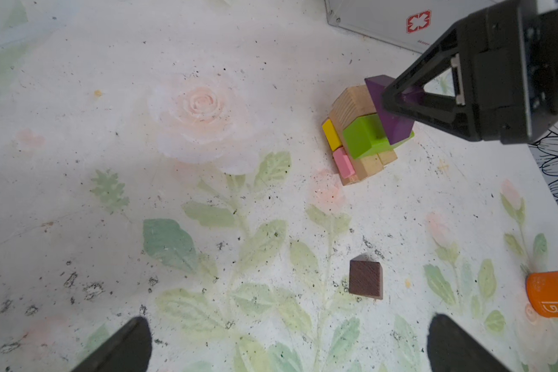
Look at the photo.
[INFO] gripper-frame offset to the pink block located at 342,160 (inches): right: 2.2, down: 1.4, forward: 8.2
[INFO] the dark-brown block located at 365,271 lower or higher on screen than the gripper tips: higher
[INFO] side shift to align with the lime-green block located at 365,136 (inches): right: 2.7
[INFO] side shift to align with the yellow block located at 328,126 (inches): right: 1.7
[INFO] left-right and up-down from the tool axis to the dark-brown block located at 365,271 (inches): right: 2.9, down: 4.7
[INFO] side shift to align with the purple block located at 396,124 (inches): right: 3.6
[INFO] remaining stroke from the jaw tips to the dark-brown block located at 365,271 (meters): 0.147
